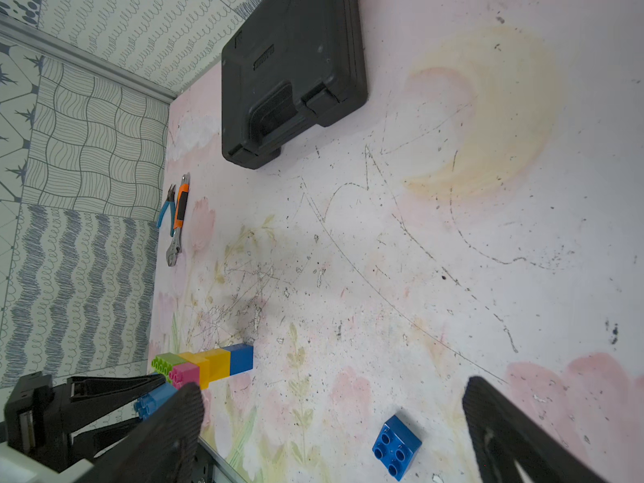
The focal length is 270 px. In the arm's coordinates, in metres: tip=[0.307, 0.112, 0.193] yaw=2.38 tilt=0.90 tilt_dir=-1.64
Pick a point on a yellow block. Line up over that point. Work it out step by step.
Yellow block: at (205, 364)
Going straight down, the gripper lands at: (466, 336)
Error right in the image ≈ -0.295 m
Error up in the image ≈ -0.051 m
Image right, in the arm's axes = (cos(yaw), sin(yaw)) = (cos(2.38), sin(2.38)) = (-0.724, 0.690)
Image up, in the arm's axes = (-sin(yaw), cos(yaw)) = (-0.690, -0.724)
Move = error right * image right + error up * image up = -0.295 * (-0.724, 0.690) + (-0.051) * (-0.690, -0.724) = (0.249, -0.167) m
Target = tip + move = (0.307, 0.112) + (0.249, -0.167) = (0.556, -0.055) m
Distance to move = sqrt(0.249^2 + (-0.167)^2) = 0.300 m
Lined up before the move (within 0.02 m)? 0.300 >= 0.02, so no
